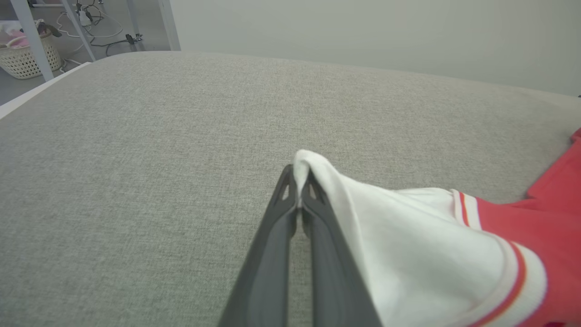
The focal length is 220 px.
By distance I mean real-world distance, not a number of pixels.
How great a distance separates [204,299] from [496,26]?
727 millimetres

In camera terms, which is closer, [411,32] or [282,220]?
[282,220]

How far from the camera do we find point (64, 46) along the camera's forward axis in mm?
1094

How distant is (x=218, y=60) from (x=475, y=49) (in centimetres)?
59.7

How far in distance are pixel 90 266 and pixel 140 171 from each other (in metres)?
0.068

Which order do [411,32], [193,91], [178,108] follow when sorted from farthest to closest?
[411,32] > [193,91] > [178,108]

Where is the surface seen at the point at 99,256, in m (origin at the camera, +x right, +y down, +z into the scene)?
(-0.110, 0.058, 0.123)

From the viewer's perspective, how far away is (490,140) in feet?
0.725

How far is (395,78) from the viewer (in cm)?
32.0

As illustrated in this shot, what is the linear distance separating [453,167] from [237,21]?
0.541m

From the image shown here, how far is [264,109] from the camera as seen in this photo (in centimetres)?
22.8

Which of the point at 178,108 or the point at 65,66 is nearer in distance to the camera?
the point at 178,108

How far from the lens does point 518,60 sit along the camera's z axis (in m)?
0.518

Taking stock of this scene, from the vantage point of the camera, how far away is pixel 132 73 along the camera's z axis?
0.273 meters

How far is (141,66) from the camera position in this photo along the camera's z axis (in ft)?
0.946

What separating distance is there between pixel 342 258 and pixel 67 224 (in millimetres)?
173

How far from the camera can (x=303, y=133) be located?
0.205 meters

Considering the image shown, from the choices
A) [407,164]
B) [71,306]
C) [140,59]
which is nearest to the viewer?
[71,306]

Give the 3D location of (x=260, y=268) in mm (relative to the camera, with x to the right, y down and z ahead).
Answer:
(-8, 29, 58)

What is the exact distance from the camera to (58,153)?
173 mm

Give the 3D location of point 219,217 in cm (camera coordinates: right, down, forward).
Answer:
(-4.5, 4.0, 14.5)

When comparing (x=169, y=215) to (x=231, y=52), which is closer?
(x=169, y=215)

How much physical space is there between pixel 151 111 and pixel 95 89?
0.322ft
